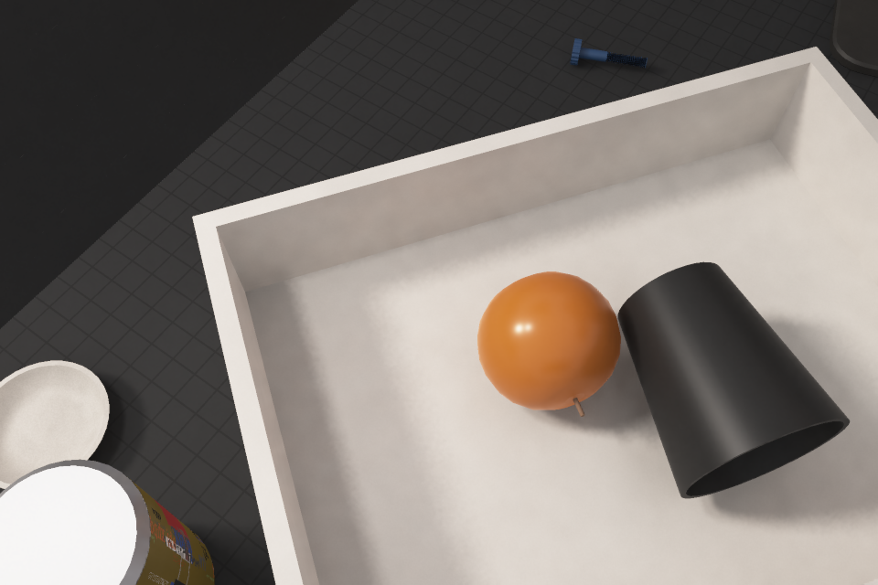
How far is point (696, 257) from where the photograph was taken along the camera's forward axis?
1.648ft

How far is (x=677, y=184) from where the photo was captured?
53.2 centimetres

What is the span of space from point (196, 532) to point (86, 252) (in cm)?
20.7

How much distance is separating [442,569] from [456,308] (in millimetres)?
156

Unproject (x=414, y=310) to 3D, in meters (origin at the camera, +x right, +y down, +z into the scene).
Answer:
(-0.015, 0.011, 0.485)

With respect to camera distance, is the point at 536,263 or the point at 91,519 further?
the point at 536,263

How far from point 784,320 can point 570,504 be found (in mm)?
180

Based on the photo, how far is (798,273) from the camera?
495 mm

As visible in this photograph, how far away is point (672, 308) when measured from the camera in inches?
15.73

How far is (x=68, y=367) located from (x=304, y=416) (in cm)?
14.1

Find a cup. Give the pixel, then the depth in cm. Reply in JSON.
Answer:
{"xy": [721, 382], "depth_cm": 37.1}

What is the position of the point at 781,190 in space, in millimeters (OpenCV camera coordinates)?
(233, -69, 529)

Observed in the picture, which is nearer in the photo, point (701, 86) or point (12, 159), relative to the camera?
point (701, 86)

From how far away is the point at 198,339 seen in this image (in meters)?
0.479

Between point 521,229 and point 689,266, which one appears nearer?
point 689,266

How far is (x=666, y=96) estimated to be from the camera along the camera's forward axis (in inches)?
18.73

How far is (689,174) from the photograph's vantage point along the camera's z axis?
53.7cm

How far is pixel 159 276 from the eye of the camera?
1.649 ft
